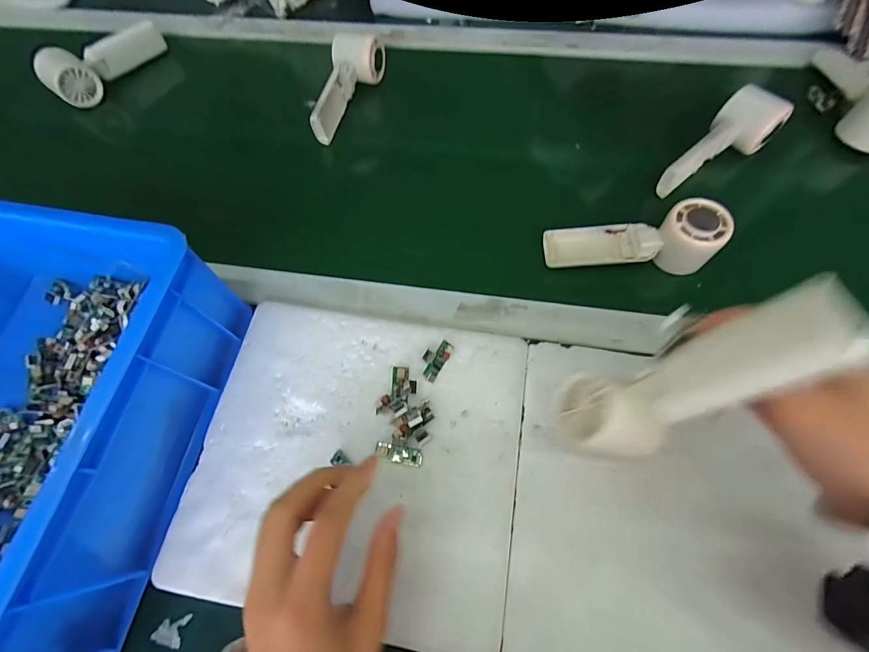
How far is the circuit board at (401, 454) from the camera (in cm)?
32.8
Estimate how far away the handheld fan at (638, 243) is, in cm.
39.6
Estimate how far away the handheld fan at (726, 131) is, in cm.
44.7
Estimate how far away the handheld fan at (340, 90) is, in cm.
50.4
